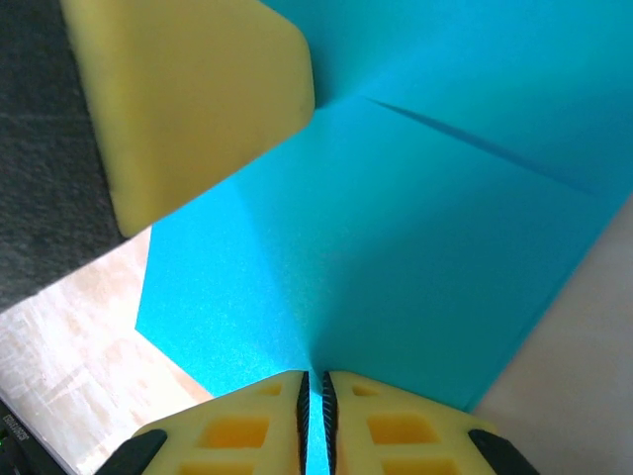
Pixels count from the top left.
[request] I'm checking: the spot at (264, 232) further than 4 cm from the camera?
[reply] Yes
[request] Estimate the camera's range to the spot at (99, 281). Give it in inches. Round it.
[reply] 6 in
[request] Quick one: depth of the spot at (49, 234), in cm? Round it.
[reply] 4 cm
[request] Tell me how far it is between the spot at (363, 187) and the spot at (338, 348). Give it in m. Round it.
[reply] 0.04 m
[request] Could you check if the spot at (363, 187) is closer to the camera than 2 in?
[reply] No
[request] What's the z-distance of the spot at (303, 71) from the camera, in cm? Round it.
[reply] 7 cm
